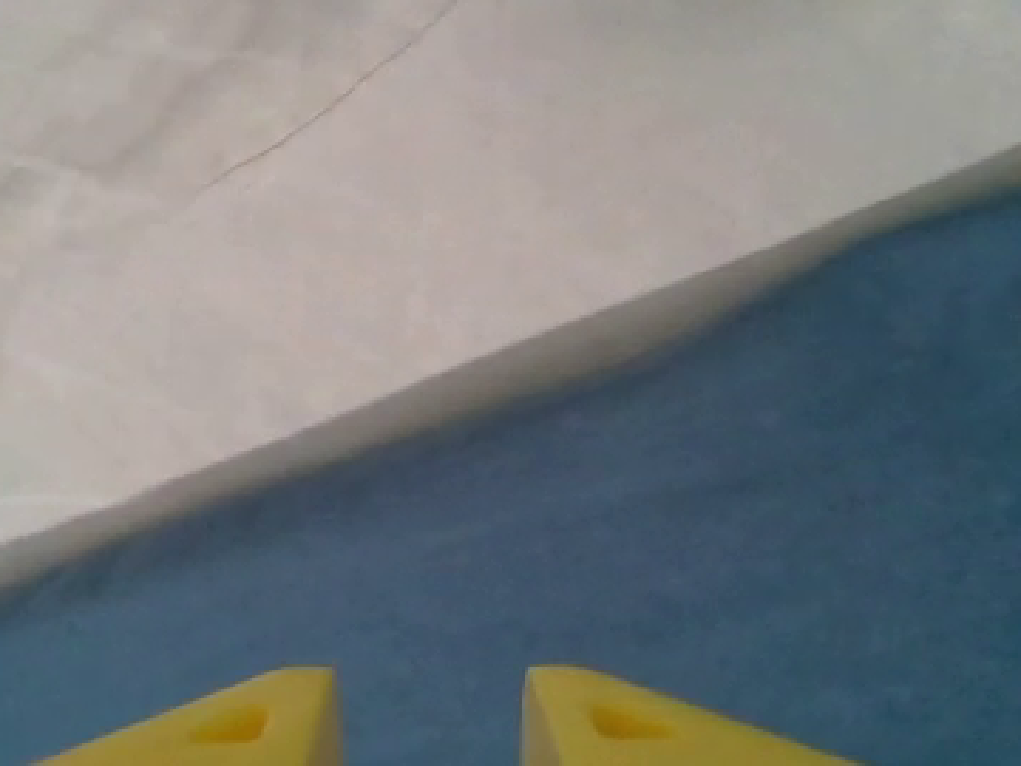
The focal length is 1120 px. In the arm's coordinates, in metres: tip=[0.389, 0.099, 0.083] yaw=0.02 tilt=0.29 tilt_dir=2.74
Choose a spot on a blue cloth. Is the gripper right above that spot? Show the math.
Blue cloth: at (968, 514)
Spot straight below the gripper: (559, 386)
Offset right in the picture ≈ 0.055 m
Offset up in the picture ≈ -0.013 m
Picture right, in the arm's axes = (cos(yaw), sin(yaw)) = (cos(0.02), sin(0.02)) = (1.000, 0.020)
Picture up, in the arm's axes = (-sin(yaw), cos(yaw)) = (-0.020, 1.000)
Move = offset right × picture right + offset up × picture up = 0.055 × (1.000, 0.020) + (-0.013) × (-0.020, 1.000) = (0.055, -0.012) m
Goal = tip + move = (0.389, 0.099) + (0.055, -0.012) = (0.444, 0.087) m
Distance to move = √(0.055² + (-0.012)²) = 0.056 m
Lined up (within 0.02 m)? 0.056 ≥ 0.02, so no
